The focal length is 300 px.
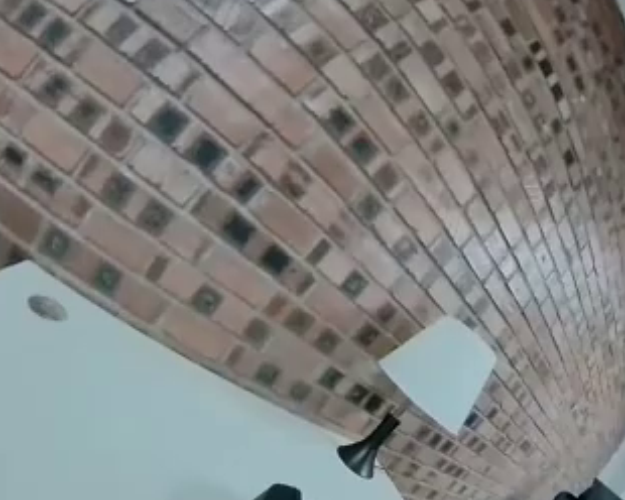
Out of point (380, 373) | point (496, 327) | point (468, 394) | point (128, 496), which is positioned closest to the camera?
point (128, 496)

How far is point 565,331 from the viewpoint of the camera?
0.808m

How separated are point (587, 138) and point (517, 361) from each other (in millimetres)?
735

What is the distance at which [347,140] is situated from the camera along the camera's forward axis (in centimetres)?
55.8

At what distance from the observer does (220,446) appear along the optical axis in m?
0.347

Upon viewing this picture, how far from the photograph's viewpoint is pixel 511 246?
684 millimetres

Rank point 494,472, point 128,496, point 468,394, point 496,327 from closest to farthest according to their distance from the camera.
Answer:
point 128,496, point 468,394, point 496,327, point 494,472

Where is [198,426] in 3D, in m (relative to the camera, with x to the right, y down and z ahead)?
(-0.166, 0.222, 0.363)

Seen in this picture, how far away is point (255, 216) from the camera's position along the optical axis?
53.5 centimetres

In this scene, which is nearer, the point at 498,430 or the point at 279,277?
the point at 279,277

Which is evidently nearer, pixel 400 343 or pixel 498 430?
pixel 400 343

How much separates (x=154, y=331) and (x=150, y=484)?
1.018 ft

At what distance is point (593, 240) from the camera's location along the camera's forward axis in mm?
784

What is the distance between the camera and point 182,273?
0.513m

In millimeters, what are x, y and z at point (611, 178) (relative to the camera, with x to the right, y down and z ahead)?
(962, -340, 773)

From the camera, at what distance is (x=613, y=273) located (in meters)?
0.851

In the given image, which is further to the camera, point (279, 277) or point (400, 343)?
point (400, 343)

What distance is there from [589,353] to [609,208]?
2.012 ft

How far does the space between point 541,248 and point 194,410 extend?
90.0cm

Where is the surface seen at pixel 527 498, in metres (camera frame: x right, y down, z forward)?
(1.130, 1.275, 0.972)

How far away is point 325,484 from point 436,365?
0.932 ft

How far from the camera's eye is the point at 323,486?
0.380 metres

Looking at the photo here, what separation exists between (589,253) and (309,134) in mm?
948
